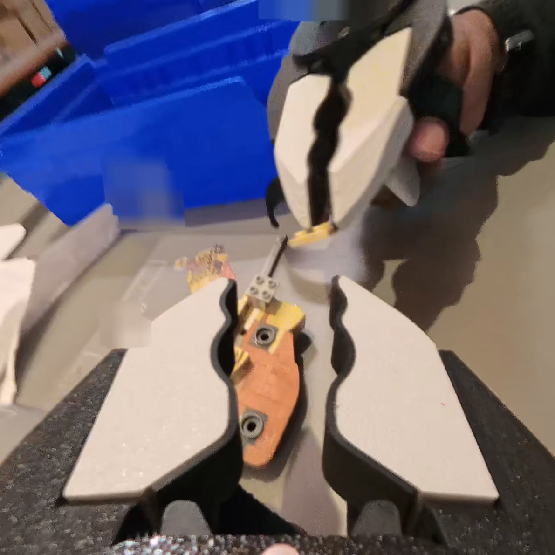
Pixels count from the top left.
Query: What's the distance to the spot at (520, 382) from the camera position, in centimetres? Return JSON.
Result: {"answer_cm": 17.4}
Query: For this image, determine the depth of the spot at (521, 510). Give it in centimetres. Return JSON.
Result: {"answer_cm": 5.5}
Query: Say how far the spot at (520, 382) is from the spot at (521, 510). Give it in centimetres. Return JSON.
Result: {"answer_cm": 14.3}
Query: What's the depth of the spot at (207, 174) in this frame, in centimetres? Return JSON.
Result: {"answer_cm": 34.1}
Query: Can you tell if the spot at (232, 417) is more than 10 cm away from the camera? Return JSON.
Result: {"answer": false}
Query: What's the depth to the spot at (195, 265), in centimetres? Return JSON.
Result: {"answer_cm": 31.2}
